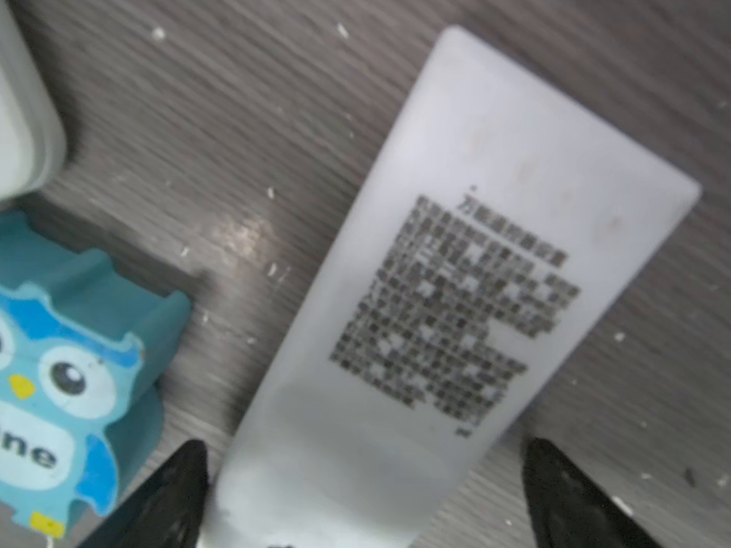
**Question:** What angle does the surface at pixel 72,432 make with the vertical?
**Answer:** 88 degrees

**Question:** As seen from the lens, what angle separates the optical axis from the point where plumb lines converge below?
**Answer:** 25 degrees

